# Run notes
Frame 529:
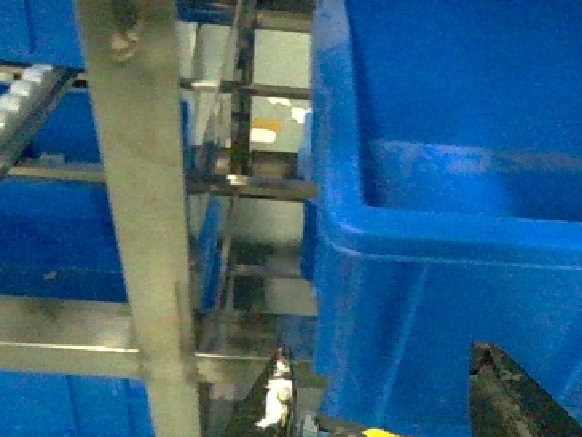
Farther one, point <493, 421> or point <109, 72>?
point <109, 72>

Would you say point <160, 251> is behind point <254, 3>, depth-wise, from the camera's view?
no

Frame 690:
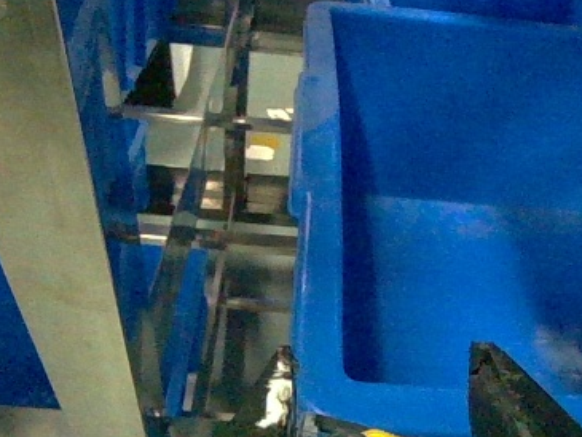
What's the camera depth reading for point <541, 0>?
0.92 m

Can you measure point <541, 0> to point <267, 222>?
0.63 m

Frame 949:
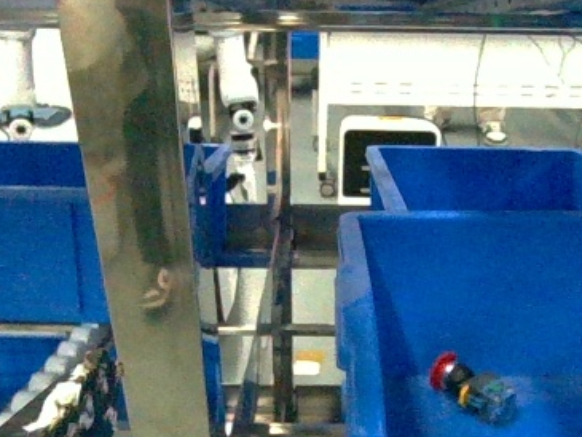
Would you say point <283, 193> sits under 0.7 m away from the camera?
no

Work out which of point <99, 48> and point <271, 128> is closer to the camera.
point <99, 48>

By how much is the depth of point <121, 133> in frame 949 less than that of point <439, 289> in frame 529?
0.07 m

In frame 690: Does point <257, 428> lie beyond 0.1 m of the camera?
no

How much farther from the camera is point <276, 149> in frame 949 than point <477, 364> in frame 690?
0.93 m

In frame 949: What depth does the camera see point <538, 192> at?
1.02 m

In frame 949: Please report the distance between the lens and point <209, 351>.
0.29 m

